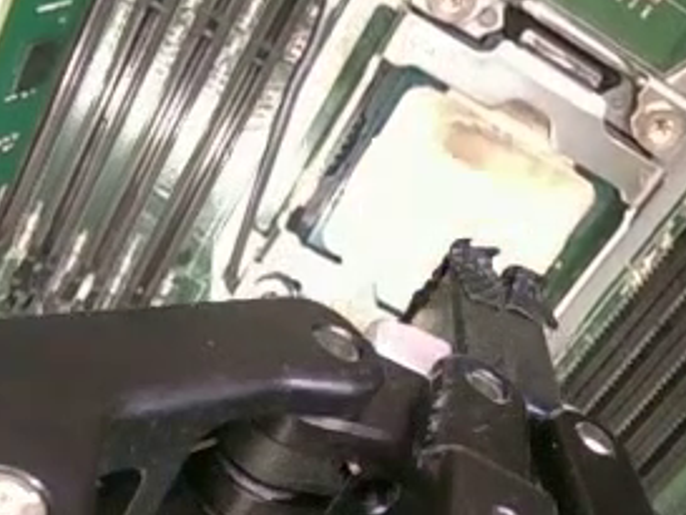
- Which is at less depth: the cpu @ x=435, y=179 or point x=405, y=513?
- Looks like point x=405, y=513.
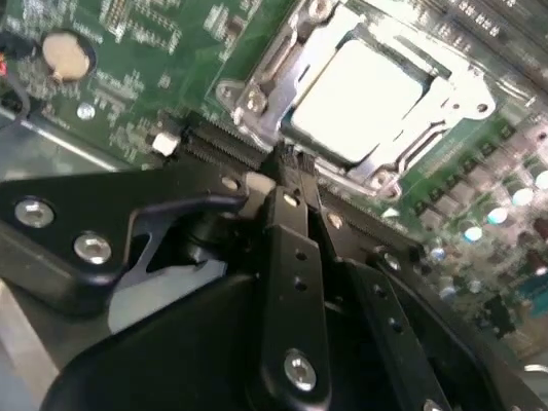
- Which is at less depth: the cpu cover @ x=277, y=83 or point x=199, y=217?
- Looks like point x=199, y=217.
